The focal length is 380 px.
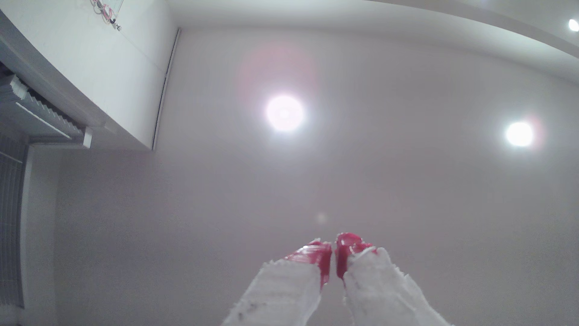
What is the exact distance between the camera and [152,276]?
2.869ft

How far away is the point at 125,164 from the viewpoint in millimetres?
937

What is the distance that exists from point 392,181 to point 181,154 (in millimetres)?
556

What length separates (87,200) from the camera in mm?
915

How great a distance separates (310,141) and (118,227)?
58.0 cm

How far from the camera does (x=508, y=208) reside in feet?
3.02

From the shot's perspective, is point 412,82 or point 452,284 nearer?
point 452,284

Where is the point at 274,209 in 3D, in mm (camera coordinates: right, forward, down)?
(-74, 917, 97)

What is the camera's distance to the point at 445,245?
2.949ft

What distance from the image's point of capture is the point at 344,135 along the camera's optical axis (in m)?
0.96

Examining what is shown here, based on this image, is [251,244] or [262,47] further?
[262,47]

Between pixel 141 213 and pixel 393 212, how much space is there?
0.66 meters

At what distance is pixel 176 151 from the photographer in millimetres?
946

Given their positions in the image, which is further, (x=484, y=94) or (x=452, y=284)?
(x=484, y=94)

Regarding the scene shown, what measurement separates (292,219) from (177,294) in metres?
0.36

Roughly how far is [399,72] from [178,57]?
0.64 m

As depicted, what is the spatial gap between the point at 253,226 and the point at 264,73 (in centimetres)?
41.3

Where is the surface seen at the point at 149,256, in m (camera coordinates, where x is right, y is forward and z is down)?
(-0.409, 0.886, 0.229)

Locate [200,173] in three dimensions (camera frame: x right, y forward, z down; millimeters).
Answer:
(-269, 935, 8)

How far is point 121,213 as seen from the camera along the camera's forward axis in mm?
909

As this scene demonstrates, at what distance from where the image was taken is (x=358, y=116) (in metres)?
0.97
